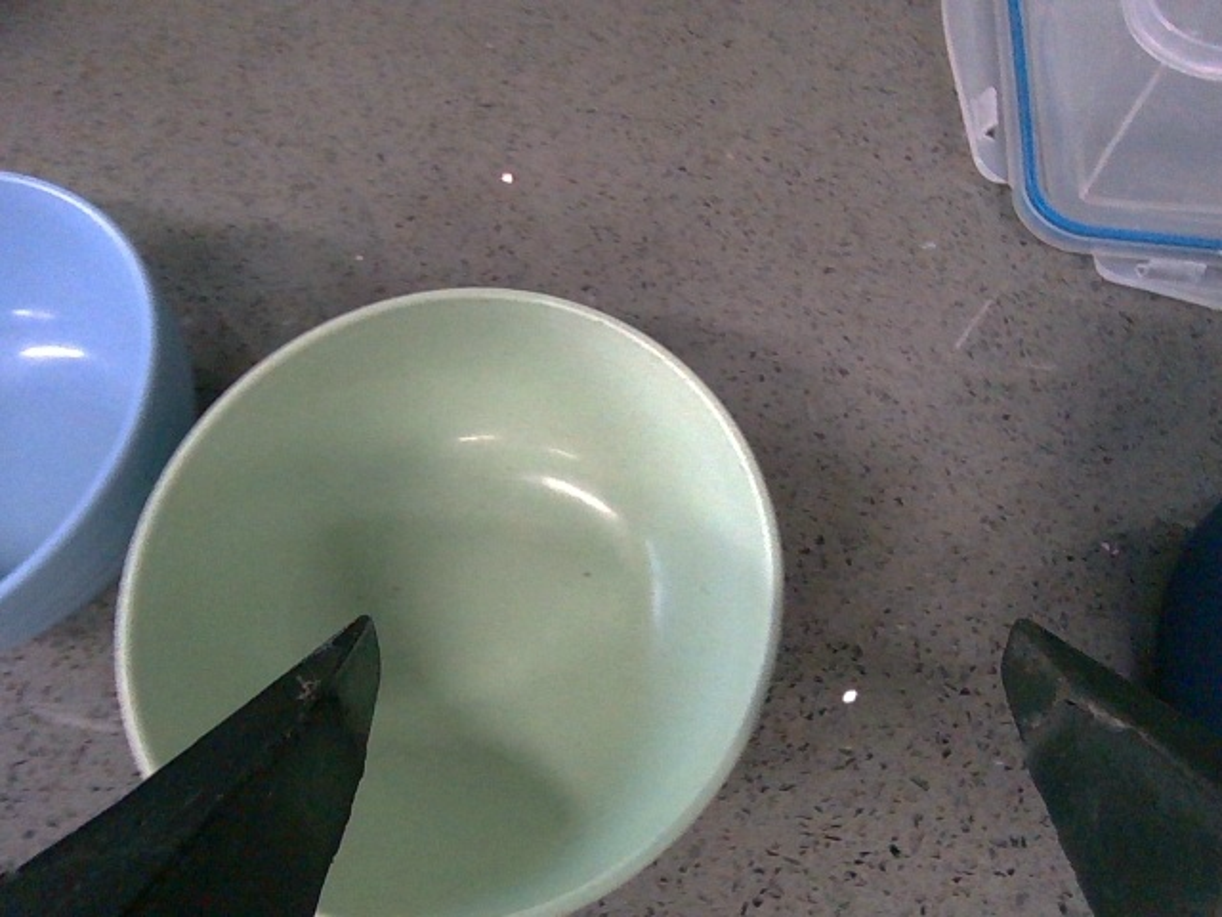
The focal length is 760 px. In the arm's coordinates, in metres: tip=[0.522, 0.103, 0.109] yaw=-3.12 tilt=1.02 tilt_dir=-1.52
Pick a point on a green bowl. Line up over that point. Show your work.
Green bowl: pixel (489, 472)
Where the gripper would land: (663, 749)
Offset right in the image ~ -0.046 m
Offset up in the image ~ 0.069 m
Image right, in the arm's axes = (cos(yaw), sin(yaw)) = (cos(-3.12), sin(-3.12)) = (-1.000, -0.022)
Image up, in the arm's axes = (-sin(yaw), cos(yaw)) = (0.022, -1.000)
Move = offset right * image right + offset up * image up = -0.046 * (-1.000, -0.022) + 0.069 * (0.022, -1.000) = (0.048, -0.068) m
Target = tip + move = (0.522, 0.103) + (0.048, -0.068) = (0.570, 0.035) m
Distance to move = sqrt(0.048**2 + (-0.068)**2) = 0.083 m
Already lined up (within 0.02 m)? 0.083 >= 0.02, so no
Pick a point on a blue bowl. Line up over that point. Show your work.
Blue bowl: pixel (96, 371)
Where the gripper would land: (663, 749)
Offset right in the image ~ -0.170 m
Offset up in the image ~ 0.105 m
Image right, in the arm's axes = (cos(yaw), sin(yaw)) = (cos(-3.12), sin(-3.12)) = (-1.000, -0.022)
Image up, in the arm's axes = (-sin(yaw), cos(yaw)) = (0.022, -1.000)
Move = offset right * image right + offset up * image up = -0.170 * (-1.000, -0.022) + 0.105 * (0.022, -1.000) = (0.172, -0.101) m
Target = tip + move = (0.522, 0.103) + (0.172, -0.101) = (0.694, 0.002) m
Distance to move = sqrt(0.172**2 + (-0.101)**2) = 0.199 m
Already lined up (within 0.02 m)? 0.199 >= 0.02, so no
